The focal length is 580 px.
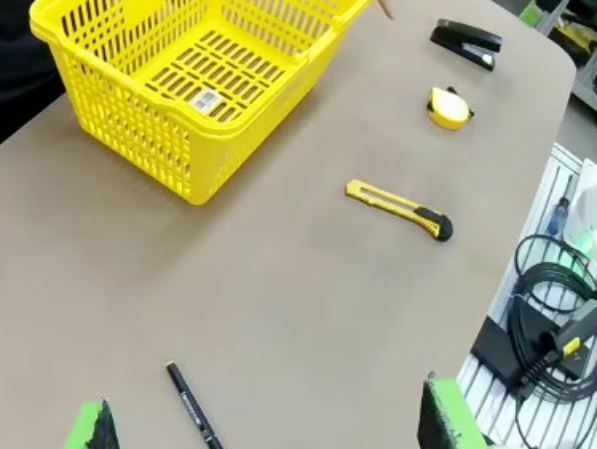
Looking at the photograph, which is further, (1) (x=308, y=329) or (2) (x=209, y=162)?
(1) (x=308, y=329)

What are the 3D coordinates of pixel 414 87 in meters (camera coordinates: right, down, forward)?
(0.178, -0.206, 0.850)

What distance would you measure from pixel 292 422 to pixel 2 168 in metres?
0.440

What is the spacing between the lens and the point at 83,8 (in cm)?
56.6

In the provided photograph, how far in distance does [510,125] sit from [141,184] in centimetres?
56.9

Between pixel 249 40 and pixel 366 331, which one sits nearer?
pixel 366 331

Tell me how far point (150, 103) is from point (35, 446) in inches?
13.43

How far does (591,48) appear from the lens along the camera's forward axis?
224.8 centimetres

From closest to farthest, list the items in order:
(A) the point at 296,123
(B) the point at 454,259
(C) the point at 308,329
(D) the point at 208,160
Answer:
(D) the point at 208,160 → (C) the point at 308,329 → (B) the point at 454,259 → (A) the point at 296,123

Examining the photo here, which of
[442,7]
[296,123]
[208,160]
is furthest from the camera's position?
[442,7]

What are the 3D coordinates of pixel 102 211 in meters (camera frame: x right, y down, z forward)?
(-0.219, -0.015, 0.626)

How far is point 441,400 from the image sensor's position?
12.7 cm

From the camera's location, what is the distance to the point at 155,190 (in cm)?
65.4

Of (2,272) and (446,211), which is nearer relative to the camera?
(2,272)

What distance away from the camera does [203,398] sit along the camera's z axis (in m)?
0.551

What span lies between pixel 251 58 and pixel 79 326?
444 millimetres

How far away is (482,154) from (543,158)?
0.117 metres

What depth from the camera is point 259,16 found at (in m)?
0.768

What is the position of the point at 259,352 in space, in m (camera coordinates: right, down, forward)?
(-0.039, 0.132, 0.589)

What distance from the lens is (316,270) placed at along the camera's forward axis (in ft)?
2.146

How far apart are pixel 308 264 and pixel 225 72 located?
11.70 inches

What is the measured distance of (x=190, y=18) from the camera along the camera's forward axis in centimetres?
76.7

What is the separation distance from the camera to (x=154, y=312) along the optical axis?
582 mm
